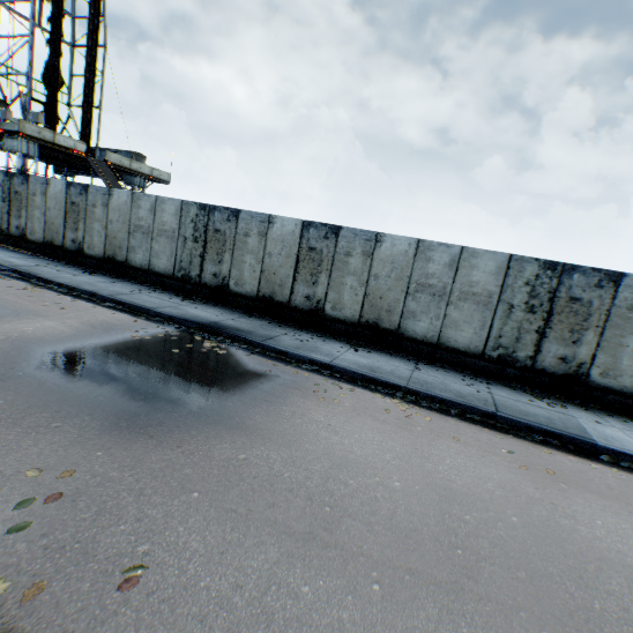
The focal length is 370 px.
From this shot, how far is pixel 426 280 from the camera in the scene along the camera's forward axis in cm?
1078

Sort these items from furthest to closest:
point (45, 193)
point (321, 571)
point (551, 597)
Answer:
point (45, 193), point (551, 597), point (321, 571)

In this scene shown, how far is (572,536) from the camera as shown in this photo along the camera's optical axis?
4.51 m

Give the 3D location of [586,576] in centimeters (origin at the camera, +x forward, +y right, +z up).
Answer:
(389, 280, -271)

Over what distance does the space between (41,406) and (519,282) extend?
10654 mm

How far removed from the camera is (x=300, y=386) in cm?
757

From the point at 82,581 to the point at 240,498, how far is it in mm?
1557

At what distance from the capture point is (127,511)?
3494 mm

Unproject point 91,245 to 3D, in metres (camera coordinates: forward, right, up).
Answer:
(15.29, -9.42, 2.97)

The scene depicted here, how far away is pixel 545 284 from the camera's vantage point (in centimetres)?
977

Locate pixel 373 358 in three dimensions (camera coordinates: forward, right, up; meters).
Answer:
(10.09, 1.55, -1.15)

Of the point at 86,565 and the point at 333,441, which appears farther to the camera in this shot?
the point at 333,441

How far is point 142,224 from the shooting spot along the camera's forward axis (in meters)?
14.2

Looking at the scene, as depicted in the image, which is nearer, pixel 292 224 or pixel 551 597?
pixel 551 597

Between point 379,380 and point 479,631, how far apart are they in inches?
219

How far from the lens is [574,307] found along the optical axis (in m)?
9.60

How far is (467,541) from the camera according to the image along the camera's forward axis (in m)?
4.05

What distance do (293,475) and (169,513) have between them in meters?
1.54

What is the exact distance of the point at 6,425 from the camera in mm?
4387

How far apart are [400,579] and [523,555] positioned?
1.62 meters

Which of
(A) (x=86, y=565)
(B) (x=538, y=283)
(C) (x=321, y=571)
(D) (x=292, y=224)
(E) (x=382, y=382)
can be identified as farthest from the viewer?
(D) (x=292, y=224)

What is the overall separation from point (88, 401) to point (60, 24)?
111 ft

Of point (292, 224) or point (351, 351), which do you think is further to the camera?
point (292, 224)
